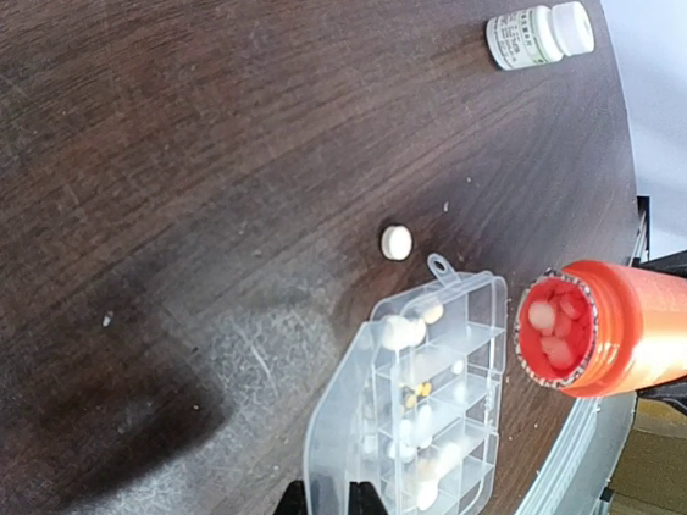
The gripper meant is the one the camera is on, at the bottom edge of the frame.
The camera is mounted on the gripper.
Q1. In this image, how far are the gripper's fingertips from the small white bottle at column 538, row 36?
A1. I estimate 20.3 centimeters.

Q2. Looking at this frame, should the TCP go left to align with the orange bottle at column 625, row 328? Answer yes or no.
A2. No.

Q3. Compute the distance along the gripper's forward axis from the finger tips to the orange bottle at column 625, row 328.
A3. Still 3.2 centimeters.

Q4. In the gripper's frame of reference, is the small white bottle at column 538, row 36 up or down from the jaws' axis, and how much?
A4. It's 13.1 centimeters up.

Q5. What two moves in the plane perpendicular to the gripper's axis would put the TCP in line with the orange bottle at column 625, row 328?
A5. It's 9.5 centimeters right and 2.9 centimeters up in the gripper's frame.

